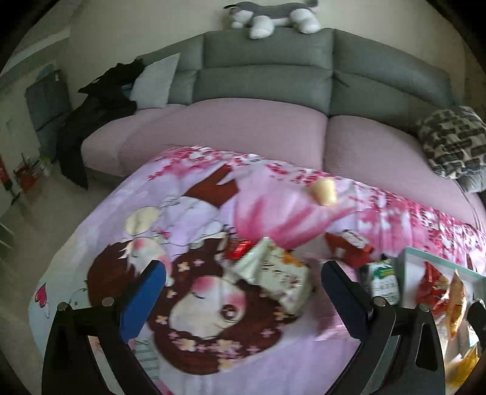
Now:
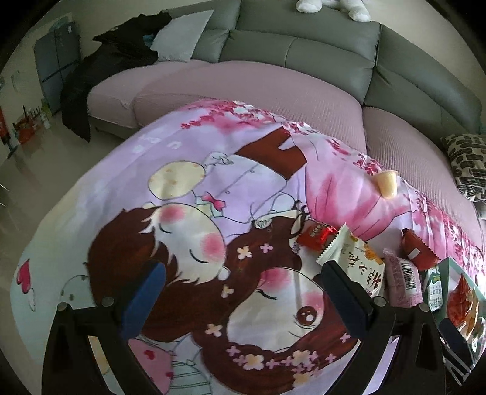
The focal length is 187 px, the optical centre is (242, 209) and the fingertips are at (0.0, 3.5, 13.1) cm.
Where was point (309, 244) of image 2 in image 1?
[232, 257]
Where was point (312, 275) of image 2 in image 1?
[234, 280]
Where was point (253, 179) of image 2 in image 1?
[191, 213]
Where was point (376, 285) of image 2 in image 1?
[293, 286]
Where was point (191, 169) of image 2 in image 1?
[150, 212]
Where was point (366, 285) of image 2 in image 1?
[279, 286]
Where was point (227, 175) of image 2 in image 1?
[173, 213]
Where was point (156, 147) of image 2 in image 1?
[130, 198]
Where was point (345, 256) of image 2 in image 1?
[261, 263]
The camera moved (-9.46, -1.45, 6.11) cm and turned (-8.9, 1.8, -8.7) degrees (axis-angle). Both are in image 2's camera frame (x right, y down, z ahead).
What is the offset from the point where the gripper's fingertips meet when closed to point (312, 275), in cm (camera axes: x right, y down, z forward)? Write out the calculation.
Match in image 1: (234, 280)
Lens distortion: too large to triangulate
Estimated depth ~ 16.3 cm
Right of the camera ~ 6.7 cm
Down from the camera ~ 6.3 cm
Offset = (right, down, depth) - fingertips = (6.7, 6.3, 16.3) - (0.0, 3.5, 13.1) = (6.7, 2.8, 3.2) cm
Is that point where the fingertips would close? no
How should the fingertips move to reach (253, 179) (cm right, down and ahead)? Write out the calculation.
Match in image 1: (191, 213)
Lens distortion: small
Corrected for the turn = (191, 213) rotated by (8.9, -1.8, 8.7) degrees = (186, 175)
Parallax in x = 186 - 253 = -67 px
Pixels from centre = 186 - 242 = -56 px
Depth = (focal length * move right - pixels from centre * move ahead) / parallax = (187 * (-9.46) - (-56) * 6.11) / (-67) = (-1769.02 - (-342.16)) / (-67) = -1426.86 / (-67) = 21.3 cm
Right of the camera = (x - centre x) * depth / focal length = (253 - 242) * 21.3 / 187 = 1.3 cm
Down from the camera = (y - centre y) * depth / focal length = (179 - 209) * 21.3 / 187 = -3.4 cm
Offset = (right, down, depth) - fingertips = (1.3, -3.4, 21.3) - (0.0, 3.5, 13.1) = (1.3, -6.9, 8.2) cm
Is that point where the fingertips would close? no
